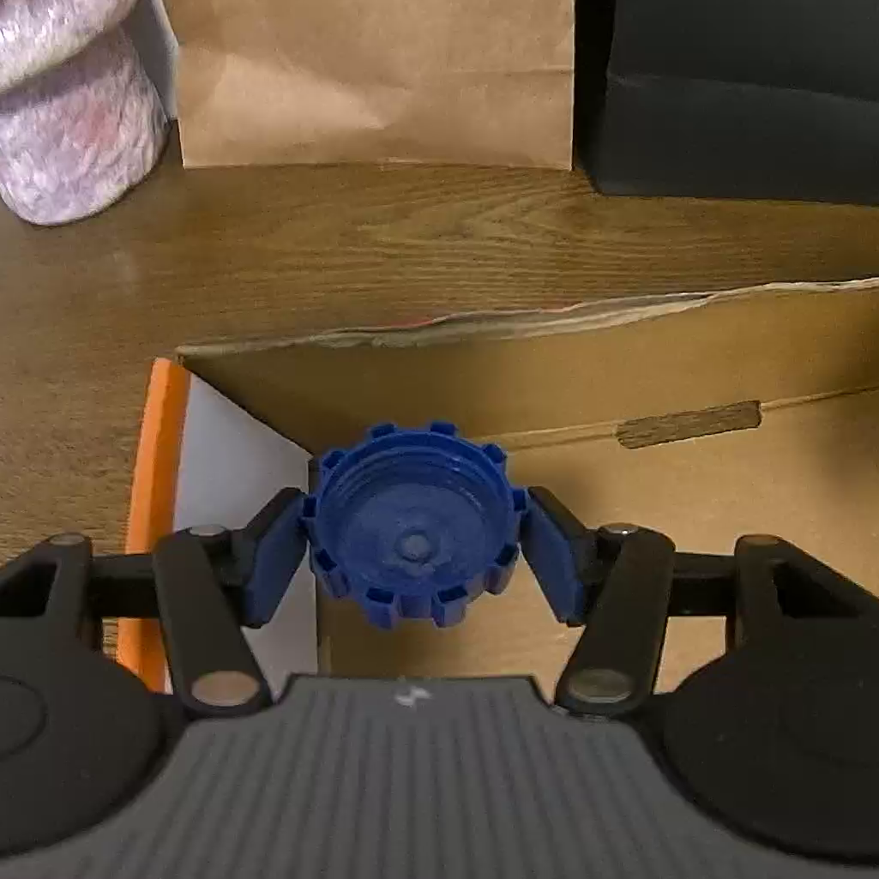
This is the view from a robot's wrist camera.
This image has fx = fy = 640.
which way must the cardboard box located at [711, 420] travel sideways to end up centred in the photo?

left

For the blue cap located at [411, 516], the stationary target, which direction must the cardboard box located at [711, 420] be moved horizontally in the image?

left

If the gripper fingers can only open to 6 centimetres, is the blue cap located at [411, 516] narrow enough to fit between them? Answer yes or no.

yes

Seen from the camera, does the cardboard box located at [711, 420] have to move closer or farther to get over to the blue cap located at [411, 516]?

closer

